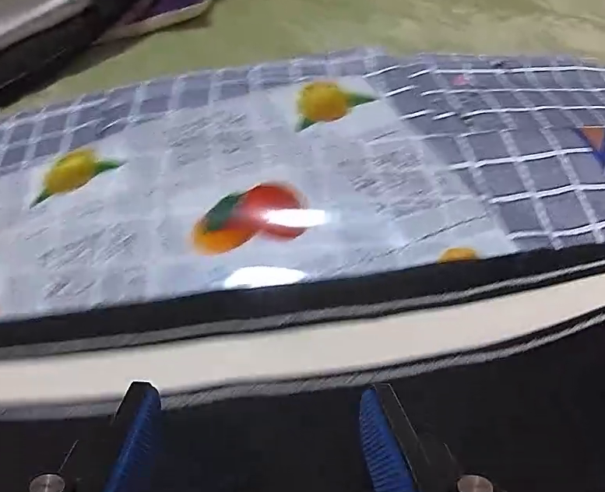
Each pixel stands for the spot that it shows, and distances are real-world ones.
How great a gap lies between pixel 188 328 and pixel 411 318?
131 millimetres

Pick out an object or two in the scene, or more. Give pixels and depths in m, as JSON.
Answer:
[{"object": "bed", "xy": [406, 0], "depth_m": 0.662}, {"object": "fruit-print mat", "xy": [173, 210], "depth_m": 0.352}, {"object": "pants", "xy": [251, 444], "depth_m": 0.228}]

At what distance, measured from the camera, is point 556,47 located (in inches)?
22.61

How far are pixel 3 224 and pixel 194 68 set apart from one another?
0.288m

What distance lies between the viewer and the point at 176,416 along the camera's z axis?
0.242 metres

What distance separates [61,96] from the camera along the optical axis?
512 millimetres

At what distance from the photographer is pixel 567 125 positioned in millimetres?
414

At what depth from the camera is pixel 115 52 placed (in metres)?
0.586

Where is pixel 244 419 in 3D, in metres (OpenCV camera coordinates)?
(-0.029, 0.090, 0.237)

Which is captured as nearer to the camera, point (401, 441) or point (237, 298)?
point (401, 441)

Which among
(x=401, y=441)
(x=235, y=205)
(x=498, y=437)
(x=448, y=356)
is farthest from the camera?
(x=235, y=205)

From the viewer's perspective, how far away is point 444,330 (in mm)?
263

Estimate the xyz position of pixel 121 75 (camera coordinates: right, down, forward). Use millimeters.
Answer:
(-217, -212, 534)

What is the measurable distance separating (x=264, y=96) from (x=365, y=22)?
243 mm

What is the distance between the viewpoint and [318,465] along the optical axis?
0.220 metres

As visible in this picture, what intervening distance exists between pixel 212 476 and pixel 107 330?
11.4cm

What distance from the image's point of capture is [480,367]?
9.71 inches

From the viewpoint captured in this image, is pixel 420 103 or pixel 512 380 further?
pixel 420 103
